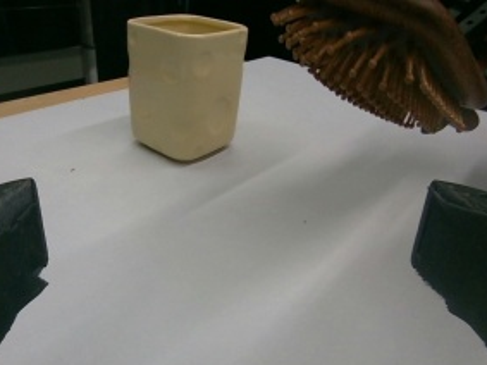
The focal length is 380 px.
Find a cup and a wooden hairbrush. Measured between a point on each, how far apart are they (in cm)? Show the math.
Cup: at (186, 47), depth ≈ 27.6 cm
Wooden hairbrush: at (384, 49), depth ≈ 18.3 cm
Gap in the image plane ≈ 10.9 cm
Depth gap = 27.6 − 18.3 = 9.3 cm
Distance = √(gap in the image plane² + depth gap²) = √(10.9² + 9.3²) = 14.3 cm
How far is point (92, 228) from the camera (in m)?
0.257
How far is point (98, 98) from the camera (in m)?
0.470
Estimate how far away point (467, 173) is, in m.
0.367
